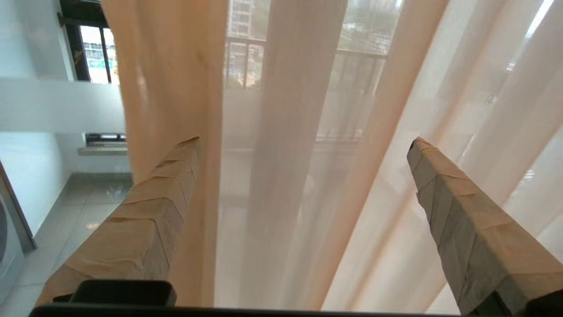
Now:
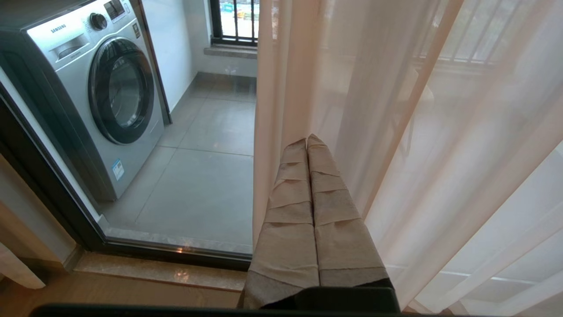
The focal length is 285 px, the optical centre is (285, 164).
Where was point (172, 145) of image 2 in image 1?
[39, 278]
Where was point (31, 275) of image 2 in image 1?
out of view
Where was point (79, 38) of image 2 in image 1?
out of view
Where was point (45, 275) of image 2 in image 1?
out of view
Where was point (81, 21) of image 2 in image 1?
out of view
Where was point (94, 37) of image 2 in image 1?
out of view
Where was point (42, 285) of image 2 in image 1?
out of view
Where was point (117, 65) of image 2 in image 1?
out of view
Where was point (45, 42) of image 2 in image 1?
out of view
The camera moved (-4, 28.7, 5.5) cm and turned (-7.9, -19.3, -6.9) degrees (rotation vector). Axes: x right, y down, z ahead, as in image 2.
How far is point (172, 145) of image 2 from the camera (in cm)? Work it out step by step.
In image 1: (39, 278)
Lens distortion: too large to triangulate
Estimated depth ≈ 144.6 cm
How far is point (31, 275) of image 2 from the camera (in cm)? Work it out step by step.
In image 1: out of view, so can't triangulate
Estimated depth ≈ 92.4 cm
